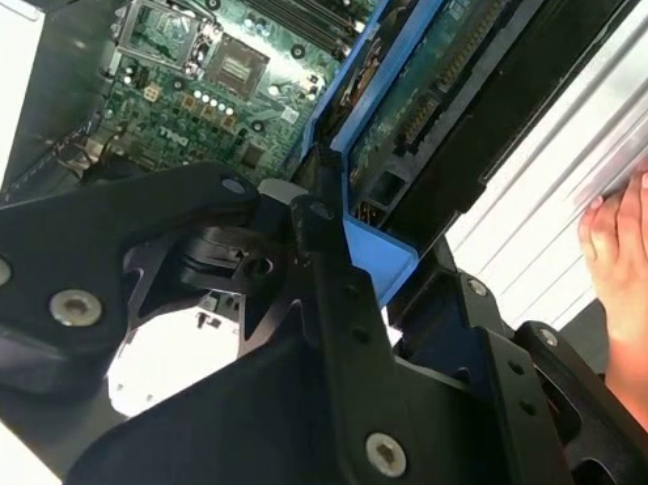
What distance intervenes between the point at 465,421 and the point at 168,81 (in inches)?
16.41

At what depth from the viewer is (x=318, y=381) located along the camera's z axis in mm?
76

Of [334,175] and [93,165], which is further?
[93,165]

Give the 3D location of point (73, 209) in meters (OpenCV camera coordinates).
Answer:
(-0.041, -0.005, 0.086)

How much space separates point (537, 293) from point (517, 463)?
1.777ft

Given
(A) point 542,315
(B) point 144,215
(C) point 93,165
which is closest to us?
(B) point 144,215

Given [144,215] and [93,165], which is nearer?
[144,215]

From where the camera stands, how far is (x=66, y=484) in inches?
2.24

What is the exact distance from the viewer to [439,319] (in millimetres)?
125

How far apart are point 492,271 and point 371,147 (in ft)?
1.50

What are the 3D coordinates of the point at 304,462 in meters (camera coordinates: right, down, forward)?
(-0.003, 0.029, 0.070)

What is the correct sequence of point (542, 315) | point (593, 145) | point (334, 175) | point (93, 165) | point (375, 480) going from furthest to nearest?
point (542, 315), point (593, 145), point (93, 165), point (334, 175), point (375, 480)

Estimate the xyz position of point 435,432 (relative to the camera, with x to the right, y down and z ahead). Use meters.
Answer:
(0.018, 0.030, 0.083)

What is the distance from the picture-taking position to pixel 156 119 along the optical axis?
0.46 meters

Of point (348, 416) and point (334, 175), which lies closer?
point (348, 416)

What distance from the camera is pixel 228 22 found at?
1.338 ft

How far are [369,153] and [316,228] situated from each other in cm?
3.8

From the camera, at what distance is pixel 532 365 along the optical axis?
9.9 centimetres

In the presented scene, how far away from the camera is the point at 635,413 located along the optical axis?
0.62m

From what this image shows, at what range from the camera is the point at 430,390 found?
0.09 metres

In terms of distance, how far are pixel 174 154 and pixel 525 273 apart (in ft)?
1.26

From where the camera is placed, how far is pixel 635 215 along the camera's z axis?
1.532 feet
